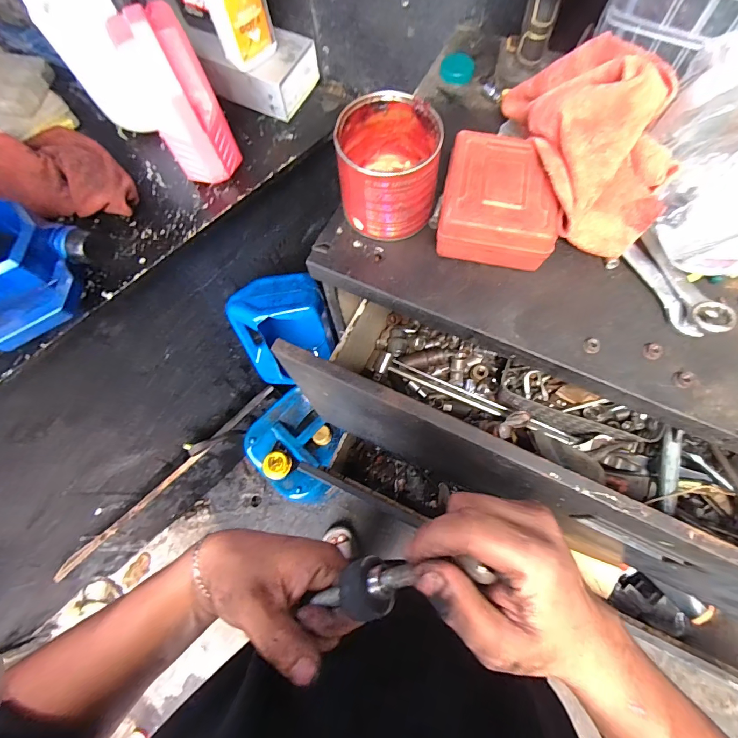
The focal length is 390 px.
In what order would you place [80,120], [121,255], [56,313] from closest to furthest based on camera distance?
[56,313] < [121,255] < [80,120]

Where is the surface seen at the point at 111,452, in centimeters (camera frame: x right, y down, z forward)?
(-61.5, 20.1, 98.3)

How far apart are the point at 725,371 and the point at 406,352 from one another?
445mm

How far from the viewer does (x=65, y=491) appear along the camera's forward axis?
0.957 m

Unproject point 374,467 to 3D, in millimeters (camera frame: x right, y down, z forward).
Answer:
(16, 231, 914)

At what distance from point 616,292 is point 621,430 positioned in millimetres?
294

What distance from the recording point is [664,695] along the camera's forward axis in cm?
21.7

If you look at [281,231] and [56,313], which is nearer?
[56,313]

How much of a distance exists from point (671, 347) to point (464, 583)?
1.081 feet

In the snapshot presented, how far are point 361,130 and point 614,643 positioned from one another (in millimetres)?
474

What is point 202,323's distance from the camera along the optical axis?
0.920 metres

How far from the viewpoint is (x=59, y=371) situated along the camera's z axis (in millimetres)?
729

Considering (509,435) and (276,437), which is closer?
(509,435)

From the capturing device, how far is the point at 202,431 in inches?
48.49

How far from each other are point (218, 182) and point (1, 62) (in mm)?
431

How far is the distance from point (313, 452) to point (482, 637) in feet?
3.122

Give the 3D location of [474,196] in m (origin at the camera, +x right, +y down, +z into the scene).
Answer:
(0.105, -0.169, 0.376)

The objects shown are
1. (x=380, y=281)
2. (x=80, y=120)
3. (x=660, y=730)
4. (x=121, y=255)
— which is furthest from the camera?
(x=80, y=120)

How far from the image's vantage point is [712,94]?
0.975 feet

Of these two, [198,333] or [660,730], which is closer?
[660,730]

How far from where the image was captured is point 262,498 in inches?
54.74

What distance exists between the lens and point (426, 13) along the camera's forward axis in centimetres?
58.0

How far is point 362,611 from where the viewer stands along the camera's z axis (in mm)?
233
